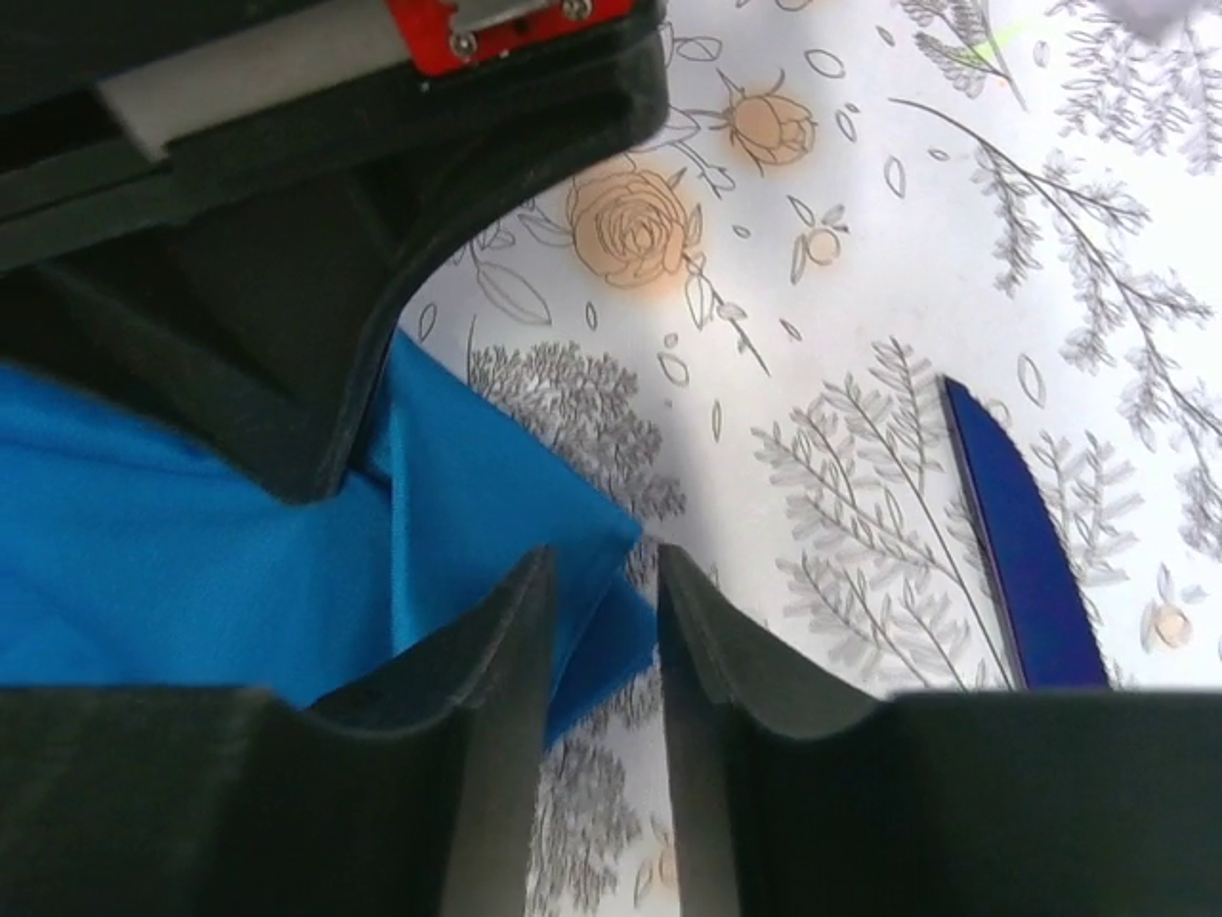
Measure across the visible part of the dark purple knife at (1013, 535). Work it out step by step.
Physical span ≈ 1.7 cm
Endpoints: (983, 545), (1054, 523)
Span in the image = sqrt((1054 - 983)^2 + (545 - 523)^2) = 74 px
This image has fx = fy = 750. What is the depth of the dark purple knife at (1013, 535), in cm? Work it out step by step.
Distance = focal length * physical span / span in the image = 750 * 1.7 / 74 = 17.2 cm
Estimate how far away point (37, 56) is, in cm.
6.0
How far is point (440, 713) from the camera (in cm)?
7.0
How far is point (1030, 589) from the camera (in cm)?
16.8
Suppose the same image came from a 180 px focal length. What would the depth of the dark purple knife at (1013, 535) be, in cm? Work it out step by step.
Distance = focal length * physical span / span in the image = 180 * 1.7 / 74 = 4.1 cm
